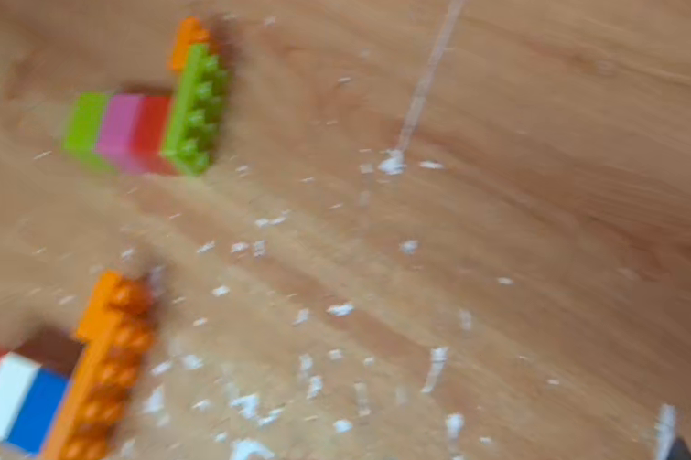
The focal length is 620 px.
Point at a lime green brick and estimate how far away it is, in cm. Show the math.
Position in the image: (193, 121)
Edges: (182, 170), (210, 51)
Size in the image = √((210 - 182)² + (170 - 51)²) = 122 px
Physical size ≈ 6.6 cm
Depth = focal length · physical size / size in the image = 620 · 6.6 / 122 = 33.5 cm
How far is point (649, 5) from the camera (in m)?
0.345
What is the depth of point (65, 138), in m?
0.362
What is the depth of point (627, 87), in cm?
32.8
